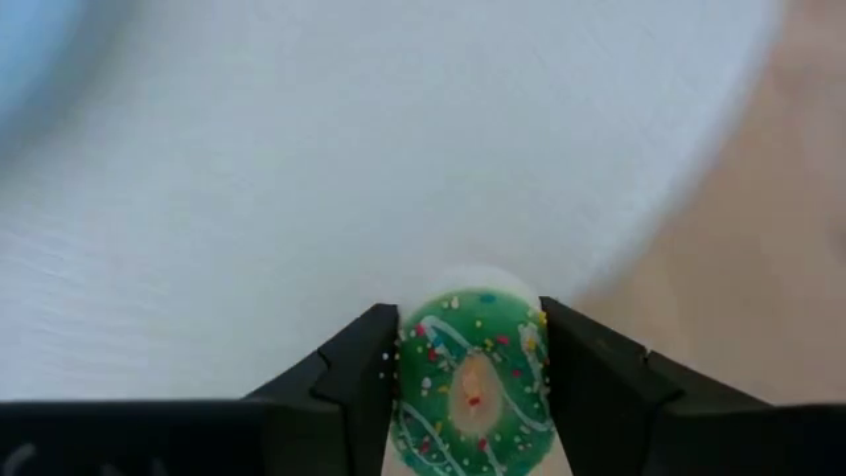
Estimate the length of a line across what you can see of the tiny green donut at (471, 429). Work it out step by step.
Actual span ≈ 3.1 cm
Edges: (398, 382), (546, 382)
Apparent span = 546 - 398 = 148 px
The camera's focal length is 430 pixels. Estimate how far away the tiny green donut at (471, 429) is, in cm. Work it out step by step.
Distance from the camera = focal length · actual span / apparent span = 430 · 3.1 / 148 = 9.0 cm
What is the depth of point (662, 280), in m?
0.122
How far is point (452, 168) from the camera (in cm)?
12.6
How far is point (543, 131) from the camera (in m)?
0.124
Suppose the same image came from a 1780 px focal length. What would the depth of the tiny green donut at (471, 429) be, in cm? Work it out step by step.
Distance from the camera = focal length · actual span / apparent span = 1780 · 3.1 / 148 = 37.3 cm
